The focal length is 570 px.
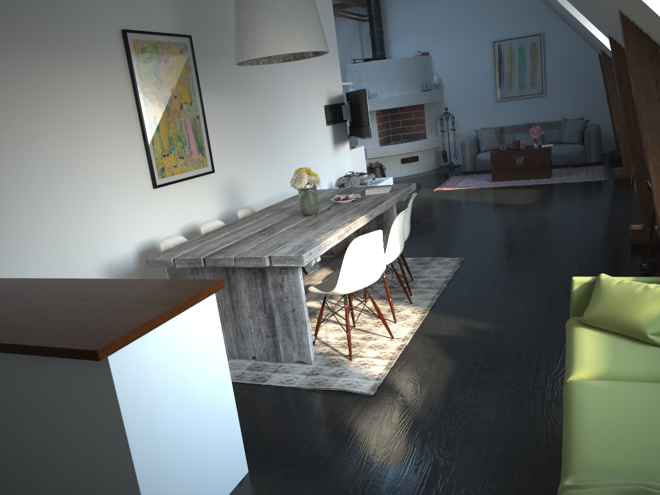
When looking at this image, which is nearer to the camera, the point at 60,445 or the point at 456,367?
the point at 60,445

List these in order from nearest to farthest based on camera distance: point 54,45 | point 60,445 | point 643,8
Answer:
point 60,445, point 643,8, point 54,45

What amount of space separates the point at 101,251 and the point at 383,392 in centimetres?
221

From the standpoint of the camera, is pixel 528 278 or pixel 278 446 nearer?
pixel 278 446

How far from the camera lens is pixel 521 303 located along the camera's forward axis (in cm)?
419

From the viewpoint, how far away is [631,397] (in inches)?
79.1

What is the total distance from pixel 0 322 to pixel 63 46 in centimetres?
223

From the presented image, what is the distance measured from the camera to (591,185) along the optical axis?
8111 millimetres

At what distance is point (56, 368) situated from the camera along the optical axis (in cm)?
201

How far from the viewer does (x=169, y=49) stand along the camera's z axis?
463cm

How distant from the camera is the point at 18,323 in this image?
2209 millimetres

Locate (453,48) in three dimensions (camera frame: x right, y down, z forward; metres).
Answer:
(2.53, -4.07, 11.70)

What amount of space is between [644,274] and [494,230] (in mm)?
2066

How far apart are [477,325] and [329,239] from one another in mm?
1227

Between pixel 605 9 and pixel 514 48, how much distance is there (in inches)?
325

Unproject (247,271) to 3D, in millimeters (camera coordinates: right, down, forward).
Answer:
(-521, 153, 3624)

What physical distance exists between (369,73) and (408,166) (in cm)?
200

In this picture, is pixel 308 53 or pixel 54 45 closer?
pixel 54 45

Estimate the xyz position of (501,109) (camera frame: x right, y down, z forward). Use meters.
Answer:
(3.50, -2.82, 11.65)

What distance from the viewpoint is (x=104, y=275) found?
401 cm

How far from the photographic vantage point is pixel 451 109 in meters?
12.0

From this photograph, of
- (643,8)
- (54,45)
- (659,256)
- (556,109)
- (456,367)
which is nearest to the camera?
(643,8)

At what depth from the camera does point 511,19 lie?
1114 cm
